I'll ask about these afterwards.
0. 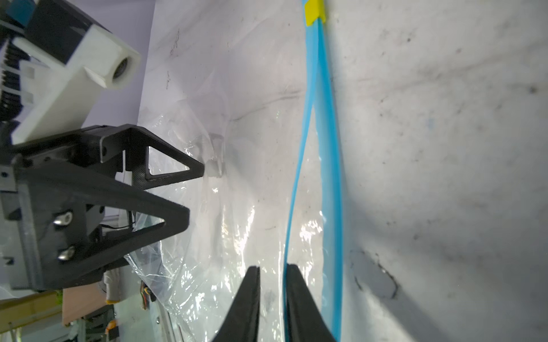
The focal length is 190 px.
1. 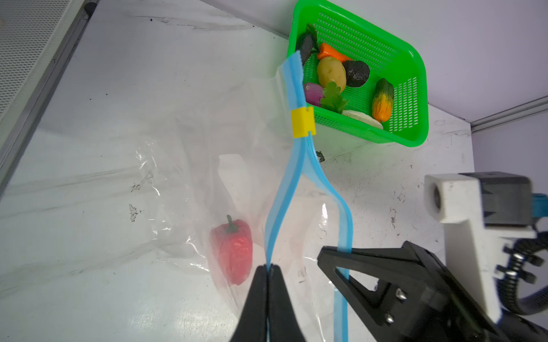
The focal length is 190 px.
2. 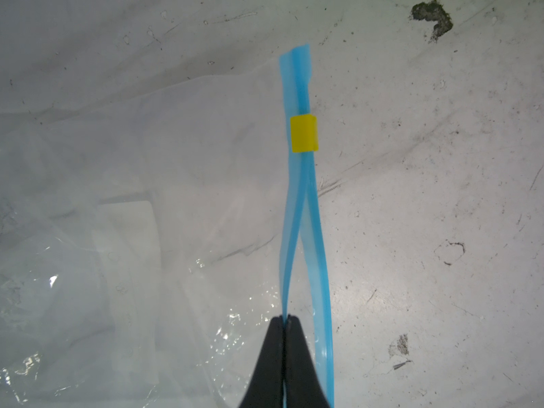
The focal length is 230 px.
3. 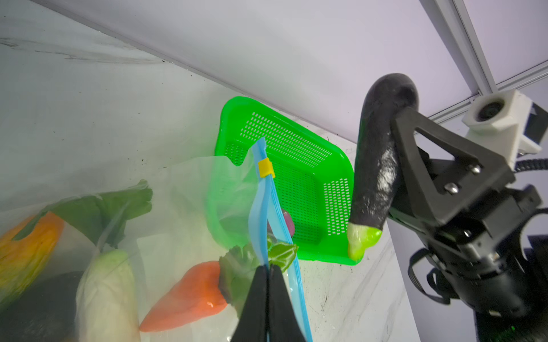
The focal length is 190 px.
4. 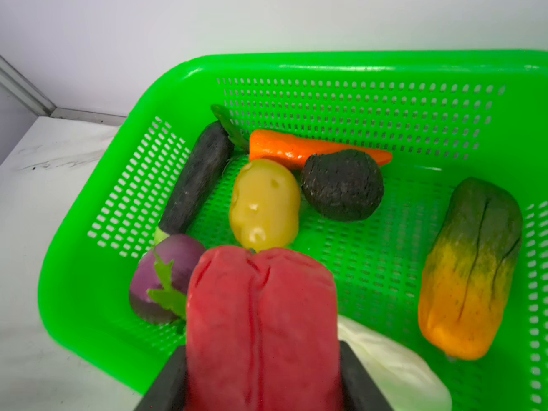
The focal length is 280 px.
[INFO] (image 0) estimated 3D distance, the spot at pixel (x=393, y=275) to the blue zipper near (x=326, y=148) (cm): 6.7
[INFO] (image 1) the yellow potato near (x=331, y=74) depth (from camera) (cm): 45.7
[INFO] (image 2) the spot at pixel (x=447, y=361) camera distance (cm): 19.3
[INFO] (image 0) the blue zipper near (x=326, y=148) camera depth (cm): 11.3
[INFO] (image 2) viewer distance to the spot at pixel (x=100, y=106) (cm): 18.4
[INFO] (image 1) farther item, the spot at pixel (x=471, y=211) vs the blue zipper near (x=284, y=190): spot at pixel (x=471, y=211)
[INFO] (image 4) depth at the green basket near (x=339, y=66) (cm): 23.1
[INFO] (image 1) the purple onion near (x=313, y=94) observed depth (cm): 41.2
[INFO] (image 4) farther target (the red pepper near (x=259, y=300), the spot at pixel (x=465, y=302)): spot at pixel (x=465, y=302)
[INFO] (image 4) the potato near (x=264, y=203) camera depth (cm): 23.8
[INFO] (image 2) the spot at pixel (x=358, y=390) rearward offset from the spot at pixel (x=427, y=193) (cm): 2.7
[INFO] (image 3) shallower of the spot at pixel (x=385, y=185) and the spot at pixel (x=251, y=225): spot at pixel (x=251, y=225)
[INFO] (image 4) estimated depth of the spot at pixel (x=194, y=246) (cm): 24.5
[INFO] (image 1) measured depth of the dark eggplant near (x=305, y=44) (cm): 45.6
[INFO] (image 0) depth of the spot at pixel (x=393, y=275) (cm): 9.0
